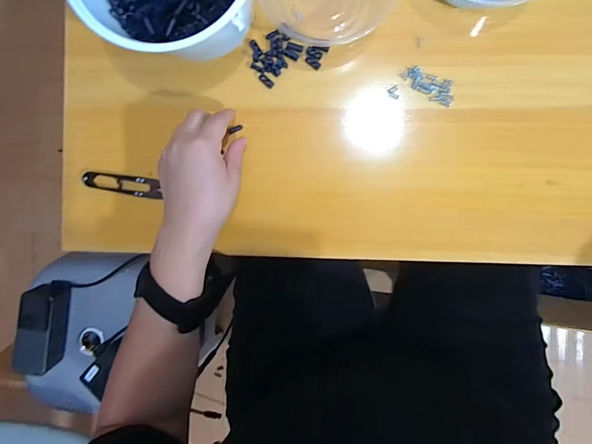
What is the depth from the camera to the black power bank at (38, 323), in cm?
59.6
